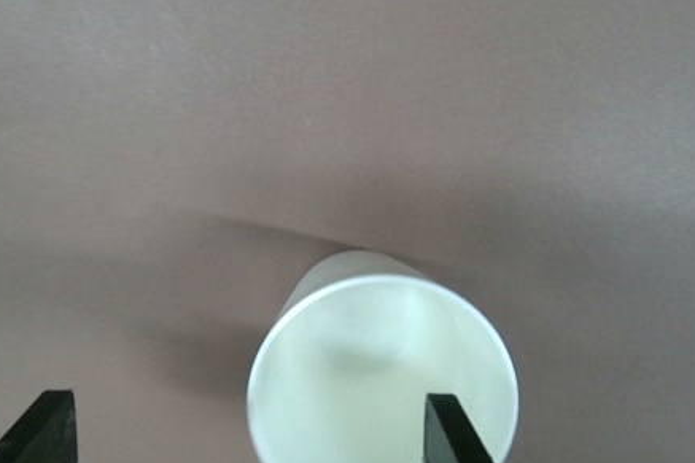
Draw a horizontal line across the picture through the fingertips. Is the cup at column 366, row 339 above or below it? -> In the picture, the cup at column 366, row 339 is above the fingertips.
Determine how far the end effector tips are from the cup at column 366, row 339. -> It's 9.9 cm.
